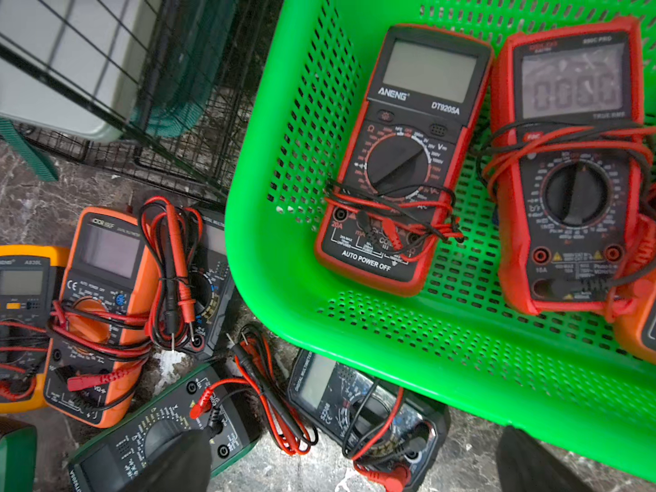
In your own frame, how far and which ways do you need to move to touch the red ANENG multimeter at column 390, row 196?
(A) right by 26 millimeters; up by 36 millimeters; forward by 157 millimeters
(B) left by 26 millimeters; down by 36 millimeters; forward by 157 millimeters
(C) right by 26 millimeters; down by 36 millimeters; forward by 157 millimeters
(D) left by 26 millimeters; up by 36 millimeters; forward by 157 millimeters
A
Which is closer to the end-of-arm tool, the small black multimeter at column 330, row 389 or the orange-framed multimeter at column 21, row 271?
(A) the orange-framed multimeter
(B) the small black multimeter
B
what's the side-to-side gap from the fingers to the orange multimeter at column 99, row 349
(A) left by 205 millimeters
(B) right by 205 millimeters
A
